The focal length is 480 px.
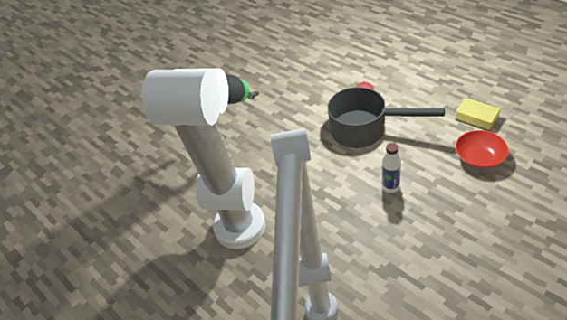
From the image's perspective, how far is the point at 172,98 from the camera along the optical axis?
0.854 m

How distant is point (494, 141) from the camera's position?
1310mm

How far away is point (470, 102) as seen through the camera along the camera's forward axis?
1411mm

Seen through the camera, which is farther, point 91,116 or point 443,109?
point 91,116

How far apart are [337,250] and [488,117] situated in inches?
23.95

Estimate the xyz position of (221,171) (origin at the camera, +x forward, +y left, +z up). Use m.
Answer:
(1.036, 0.134, -0.025)

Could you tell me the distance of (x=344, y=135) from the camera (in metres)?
1.380

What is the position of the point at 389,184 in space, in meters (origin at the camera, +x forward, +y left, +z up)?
(1.251, -0.280, -0.066)

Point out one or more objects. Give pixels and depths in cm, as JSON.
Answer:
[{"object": "bottle", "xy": [391, 168], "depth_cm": 120.2}, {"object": "bowl", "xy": [481, 148], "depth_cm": 132.6}, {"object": "pot", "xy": [362, 111], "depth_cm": 150.4}, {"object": "sponge", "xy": [477, 114], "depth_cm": 137.3}]

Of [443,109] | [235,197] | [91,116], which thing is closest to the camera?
[235,197]

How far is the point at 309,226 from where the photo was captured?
860mm

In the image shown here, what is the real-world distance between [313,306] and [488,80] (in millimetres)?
974

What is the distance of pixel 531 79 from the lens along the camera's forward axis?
4.924 feet

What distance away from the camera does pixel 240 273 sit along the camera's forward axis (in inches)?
46.10

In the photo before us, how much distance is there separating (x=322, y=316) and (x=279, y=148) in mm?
445

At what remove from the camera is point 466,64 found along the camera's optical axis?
5.239 feet

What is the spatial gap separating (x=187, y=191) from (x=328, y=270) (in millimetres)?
614
